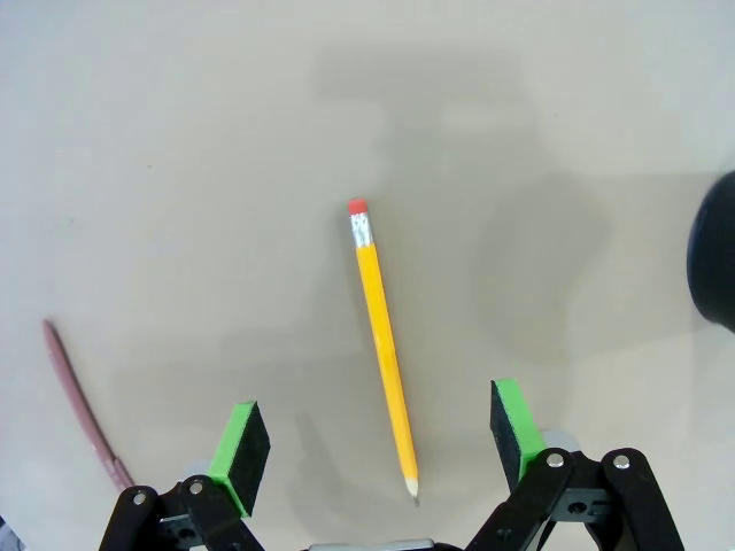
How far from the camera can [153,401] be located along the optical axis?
7.81 inches

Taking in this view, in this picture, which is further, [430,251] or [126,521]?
[430,251]

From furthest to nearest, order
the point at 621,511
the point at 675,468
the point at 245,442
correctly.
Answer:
the point at 675,468
the point at 245,442
the point at 621,511

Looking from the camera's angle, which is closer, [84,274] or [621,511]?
[621,511]

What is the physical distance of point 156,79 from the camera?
14.9 centimetres

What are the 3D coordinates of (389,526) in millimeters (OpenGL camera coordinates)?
(11, -141, -215)

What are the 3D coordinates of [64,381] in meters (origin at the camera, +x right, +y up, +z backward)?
(-0.184, -0.058, -0.198)

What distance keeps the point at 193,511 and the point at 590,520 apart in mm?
101

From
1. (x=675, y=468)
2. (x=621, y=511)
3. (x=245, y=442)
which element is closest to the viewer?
(x=621, y=511)

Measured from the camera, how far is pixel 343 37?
0.464ft

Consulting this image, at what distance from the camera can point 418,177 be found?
0.16m

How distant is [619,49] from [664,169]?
0.06 metres

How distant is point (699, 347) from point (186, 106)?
0.28 meters

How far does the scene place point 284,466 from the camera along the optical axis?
20.5 cm

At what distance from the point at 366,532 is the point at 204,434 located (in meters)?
0.11

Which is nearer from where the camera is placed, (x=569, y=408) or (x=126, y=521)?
(x=126, y=521)

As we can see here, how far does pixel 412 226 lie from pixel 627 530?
129 millimetres

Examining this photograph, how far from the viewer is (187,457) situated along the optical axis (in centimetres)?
20.9

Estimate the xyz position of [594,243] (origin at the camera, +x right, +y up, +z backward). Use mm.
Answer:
(95, 17, -160)

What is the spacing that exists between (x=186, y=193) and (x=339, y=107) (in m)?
0.07

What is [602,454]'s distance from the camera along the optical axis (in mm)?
193

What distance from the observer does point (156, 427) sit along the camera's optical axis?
0.20 m

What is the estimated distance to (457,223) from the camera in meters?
0.16
